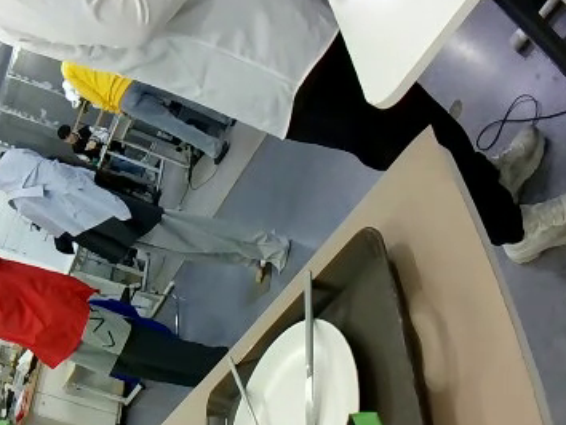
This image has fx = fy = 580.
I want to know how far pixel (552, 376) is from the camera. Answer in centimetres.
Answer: 129.8 centimeters.
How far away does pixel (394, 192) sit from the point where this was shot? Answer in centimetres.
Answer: 62.5 centimeters.
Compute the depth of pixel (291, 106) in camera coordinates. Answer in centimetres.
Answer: 104.8 centimeters.
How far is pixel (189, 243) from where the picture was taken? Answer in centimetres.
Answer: 275.8 centimeters.
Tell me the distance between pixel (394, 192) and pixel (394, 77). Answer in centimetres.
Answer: 19.1 centimeters.
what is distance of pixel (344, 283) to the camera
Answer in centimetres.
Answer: 62.4 centimeters.
